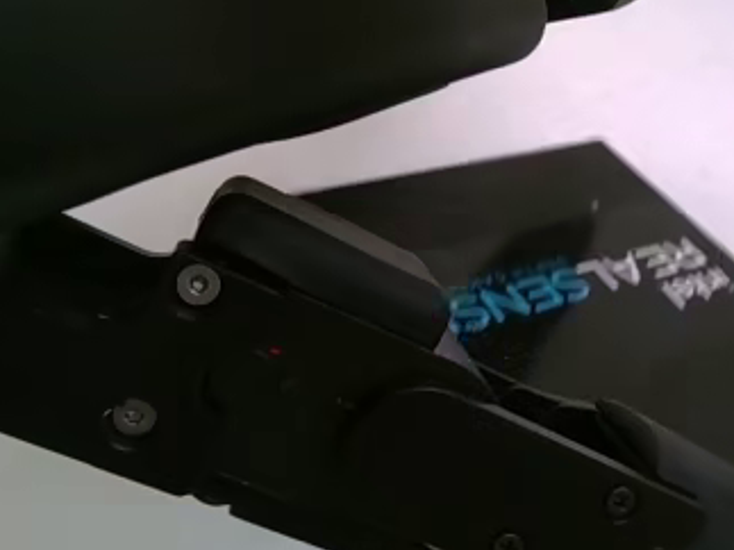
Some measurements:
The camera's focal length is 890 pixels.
Question: Which one is farther, camera-wise: the surface at (694, 323) or the surface at (491, 112)? Reply in plain English.
Answer: Looks like the surface at (491, 112).

Question: What's the distance to the surface at (373, 294) from the camera position? No need to be exact. Reply in plain English.
Answer: Close to 0.08 m.

Question: In this picture, how far from the camera is the surface at (105, 532)? No need to be exact. Reply in plain English.
Answer: About 0.16 m.

Question: So how far away from us is the surface at (698, 289) in this picture? No need to be exact. Reply in plain English.
Answer: Close to 0.15 m.

